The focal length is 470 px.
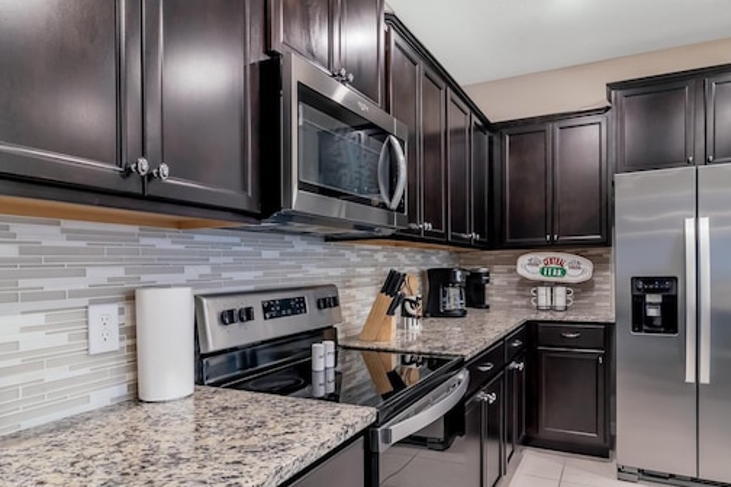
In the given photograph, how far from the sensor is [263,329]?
5.42 feet

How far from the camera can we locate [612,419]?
2997 mm

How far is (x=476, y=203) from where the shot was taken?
3135 millimetres

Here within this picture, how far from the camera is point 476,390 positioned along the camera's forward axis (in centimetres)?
198

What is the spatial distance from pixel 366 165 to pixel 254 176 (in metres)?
0.50

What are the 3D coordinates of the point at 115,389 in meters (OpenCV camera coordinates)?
(-0.65, 0.38, 1.25)

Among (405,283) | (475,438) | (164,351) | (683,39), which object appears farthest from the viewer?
(683,39)

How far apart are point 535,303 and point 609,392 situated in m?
0.79

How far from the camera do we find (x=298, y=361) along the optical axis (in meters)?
1.77

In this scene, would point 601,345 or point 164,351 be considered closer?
point 164,351

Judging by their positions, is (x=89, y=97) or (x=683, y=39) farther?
(x=683, y=39)

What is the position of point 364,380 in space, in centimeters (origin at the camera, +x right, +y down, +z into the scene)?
(0, 43, 149)

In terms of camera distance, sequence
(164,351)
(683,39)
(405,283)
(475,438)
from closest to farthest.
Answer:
(164,351) < (475,438) < (405,283) < (683,39)

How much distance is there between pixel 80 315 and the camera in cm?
118

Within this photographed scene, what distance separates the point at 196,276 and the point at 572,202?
2753 millimetres

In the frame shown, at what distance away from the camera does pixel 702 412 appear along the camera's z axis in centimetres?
251

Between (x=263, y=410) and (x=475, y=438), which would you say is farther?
(x=475, y=438)

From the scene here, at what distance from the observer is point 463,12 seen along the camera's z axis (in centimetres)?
273

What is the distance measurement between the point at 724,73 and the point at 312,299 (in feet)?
9.15

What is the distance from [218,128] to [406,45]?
1337 millimetres

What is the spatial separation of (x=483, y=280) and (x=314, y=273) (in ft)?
5.60

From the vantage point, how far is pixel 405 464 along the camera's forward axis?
1328 mm

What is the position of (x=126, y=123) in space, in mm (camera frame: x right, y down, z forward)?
(-451, -226, 915)
